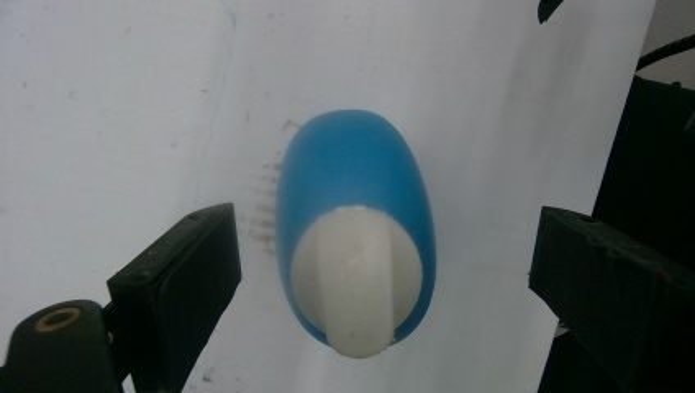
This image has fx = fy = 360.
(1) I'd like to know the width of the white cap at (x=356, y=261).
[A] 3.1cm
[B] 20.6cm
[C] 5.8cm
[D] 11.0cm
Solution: A
